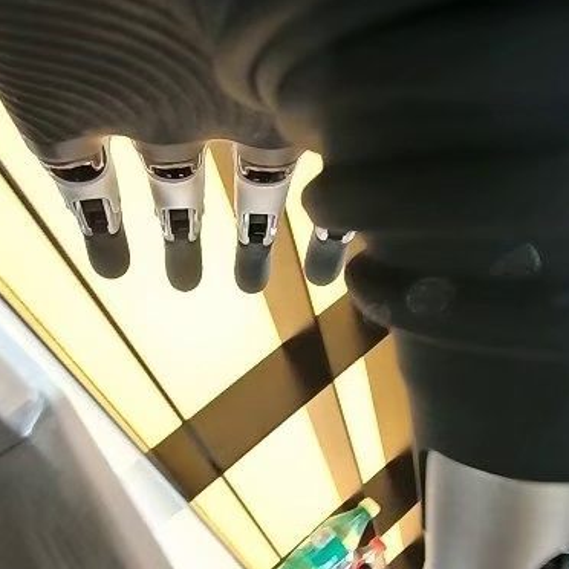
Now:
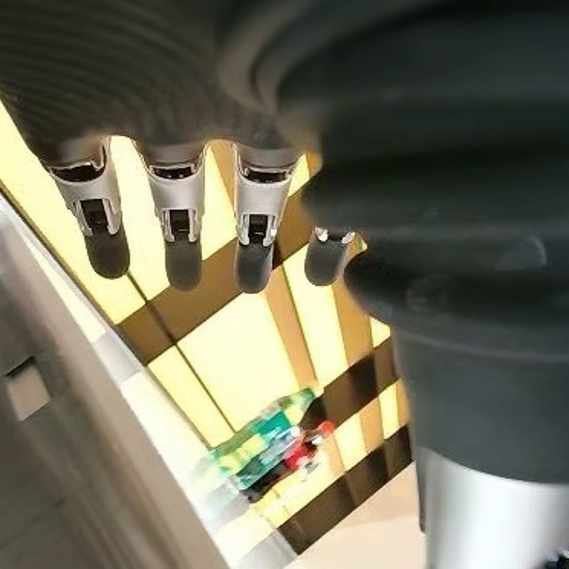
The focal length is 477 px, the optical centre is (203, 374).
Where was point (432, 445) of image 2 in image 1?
on the gripper
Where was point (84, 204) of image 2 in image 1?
on the gripper
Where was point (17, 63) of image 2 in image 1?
on the gripper
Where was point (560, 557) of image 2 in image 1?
on the gripper
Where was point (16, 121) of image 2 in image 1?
on the gripper
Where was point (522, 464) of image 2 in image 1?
on the gripper
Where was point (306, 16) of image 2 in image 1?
on the gripper
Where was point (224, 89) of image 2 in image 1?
on the gripper
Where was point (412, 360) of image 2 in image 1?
on the gripper
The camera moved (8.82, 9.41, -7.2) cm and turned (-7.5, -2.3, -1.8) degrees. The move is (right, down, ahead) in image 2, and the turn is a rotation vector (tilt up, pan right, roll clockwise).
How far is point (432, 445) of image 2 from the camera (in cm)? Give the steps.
Same point in image 1: it moves with the camera, so can't triangulate
Estimated depth ≈ 7.4 cm
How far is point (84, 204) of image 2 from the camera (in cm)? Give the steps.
Same point in image 1: it moves with the camera, so can't triangulate
Estimated depth ≈ 13.2 cm
